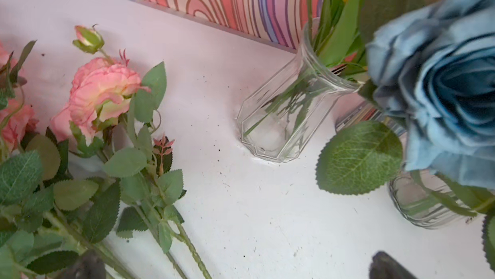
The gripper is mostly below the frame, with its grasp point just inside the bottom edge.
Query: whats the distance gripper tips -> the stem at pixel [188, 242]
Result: 8.9 inches.
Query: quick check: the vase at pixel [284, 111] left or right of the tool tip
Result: Right.
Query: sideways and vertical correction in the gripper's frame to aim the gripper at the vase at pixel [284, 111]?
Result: Right: 2.6 inches / down: 2.4 inches.
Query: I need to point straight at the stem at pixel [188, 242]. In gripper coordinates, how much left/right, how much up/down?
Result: Left: 1.9 inches / down: 6.6 inches.
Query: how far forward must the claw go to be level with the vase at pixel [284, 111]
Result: 9.4 inches.
